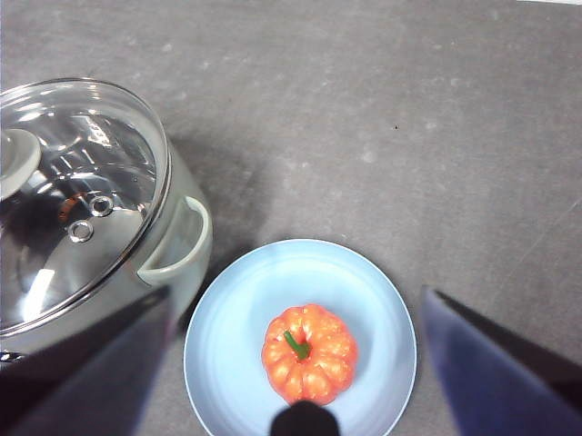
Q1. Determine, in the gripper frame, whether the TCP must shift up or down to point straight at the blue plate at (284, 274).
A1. down

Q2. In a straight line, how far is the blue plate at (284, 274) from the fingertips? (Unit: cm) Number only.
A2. 27.6

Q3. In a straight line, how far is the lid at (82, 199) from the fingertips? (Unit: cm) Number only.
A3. 37.4

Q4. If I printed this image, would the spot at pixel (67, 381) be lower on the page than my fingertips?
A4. yes

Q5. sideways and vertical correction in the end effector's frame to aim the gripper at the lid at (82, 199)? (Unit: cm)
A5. 22.4 left, then 6.6 down

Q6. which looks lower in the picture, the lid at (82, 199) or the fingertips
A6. the fingertips

